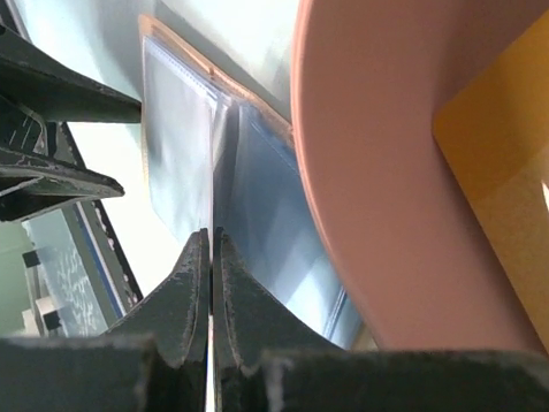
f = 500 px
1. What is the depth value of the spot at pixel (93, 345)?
Relative to the camera, the spot at pixel (93, 345) sits at a depth of 3.2 centimetres.
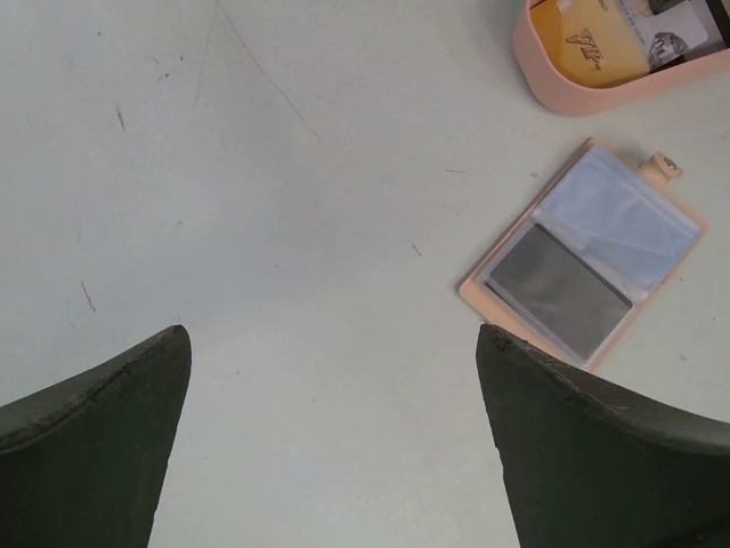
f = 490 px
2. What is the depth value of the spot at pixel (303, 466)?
Relative to the camera, the spot at pixel (303, 466) sits at a depth of 32.6 centimetres.
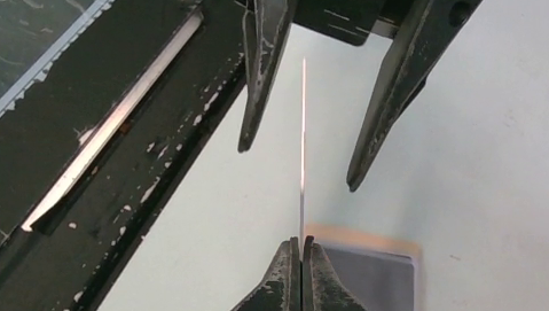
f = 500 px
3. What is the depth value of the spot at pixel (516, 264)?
Relative to the camera, the spot at pixel (516, 264) sits at a depth of 43.9 centimetres.
